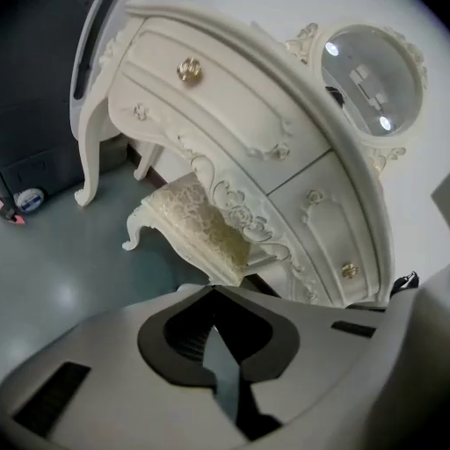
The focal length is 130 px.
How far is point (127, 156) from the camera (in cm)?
76.2
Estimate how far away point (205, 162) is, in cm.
20.1
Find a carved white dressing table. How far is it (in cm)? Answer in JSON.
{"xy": [240, 115], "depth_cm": 14.8}
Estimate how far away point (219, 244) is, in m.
0.36
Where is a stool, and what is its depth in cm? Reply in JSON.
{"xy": [196, 228], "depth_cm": 34.4}
